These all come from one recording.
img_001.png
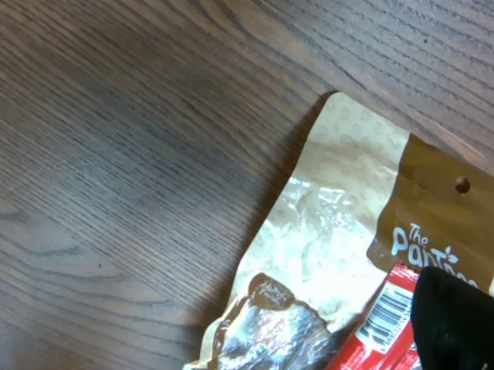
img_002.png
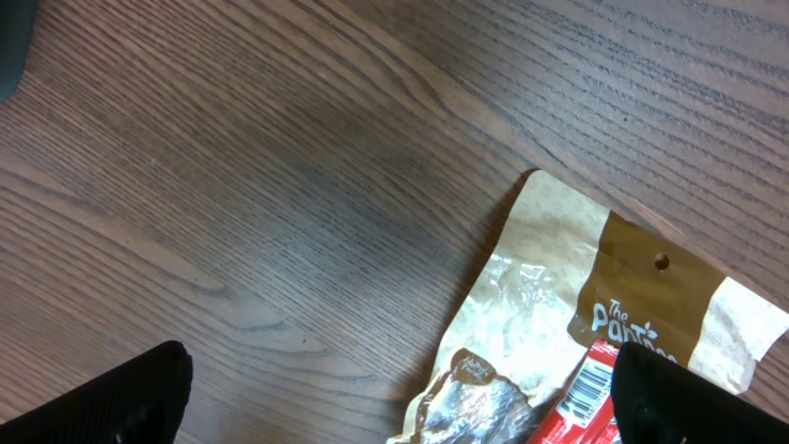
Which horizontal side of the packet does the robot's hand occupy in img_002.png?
Left
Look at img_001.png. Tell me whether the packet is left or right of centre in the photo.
Right
